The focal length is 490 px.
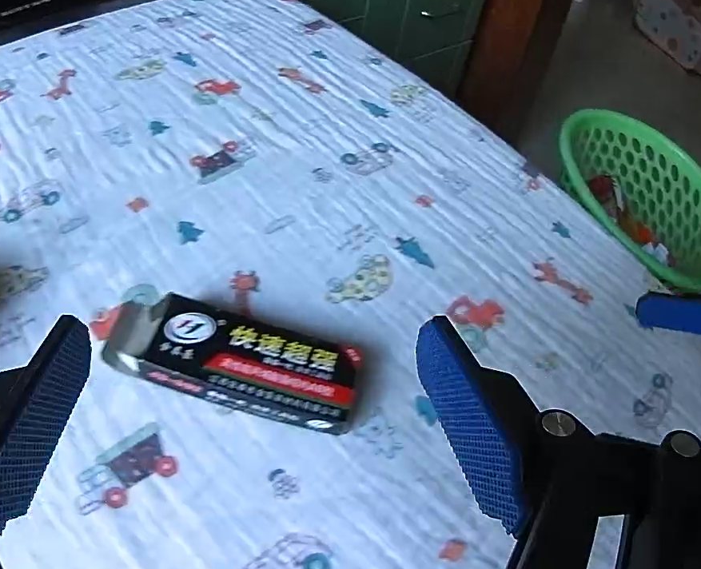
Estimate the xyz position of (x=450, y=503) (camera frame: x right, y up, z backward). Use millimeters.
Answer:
(56, -117, -241)

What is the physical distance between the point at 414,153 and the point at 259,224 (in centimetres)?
15.1

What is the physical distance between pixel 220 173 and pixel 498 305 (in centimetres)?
21.5

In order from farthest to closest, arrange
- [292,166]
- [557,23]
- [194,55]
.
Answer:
[557,23] → [194,55] → [292,166]

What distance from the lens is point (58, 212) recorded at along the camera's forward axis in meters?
0.288

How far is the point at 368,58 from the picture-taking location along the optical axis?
18.59 inches

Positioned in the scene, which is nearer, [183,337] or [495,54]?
[183,337]

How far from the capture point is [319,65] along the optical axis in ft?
1.470

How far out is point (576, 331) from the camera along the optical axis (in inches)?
12.65

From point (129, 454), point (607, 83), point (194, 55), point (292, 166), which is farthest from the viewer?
point (607, 83)

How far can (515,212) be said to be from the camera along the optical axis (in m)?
0.378

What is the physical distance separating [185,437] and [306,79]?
33.7cm

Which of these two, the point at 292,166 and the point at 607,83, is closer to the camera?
the point at 292,166

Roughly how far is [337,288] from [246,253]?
0.061 meters

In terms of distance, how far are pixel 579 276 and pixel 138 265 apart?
0.313 metres

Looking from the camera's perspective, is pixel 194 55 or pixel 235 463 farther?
pixel 194 55

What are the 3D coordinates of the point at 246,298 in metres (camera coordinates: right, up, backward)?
(-0.061, -0.009, -0.286)

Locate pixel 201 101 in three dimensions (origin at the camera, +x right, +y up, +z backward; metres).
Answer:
(-0.125, 0.154, -0.383)

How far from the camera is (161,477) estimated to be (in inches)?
8.60

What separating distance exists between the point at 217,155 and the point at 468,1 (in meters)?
0.947

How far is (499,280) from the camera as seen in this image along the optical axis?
333 mm

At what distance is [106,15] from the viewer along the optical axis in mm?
454

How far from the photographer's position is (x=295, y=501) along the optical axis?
0.746 ft
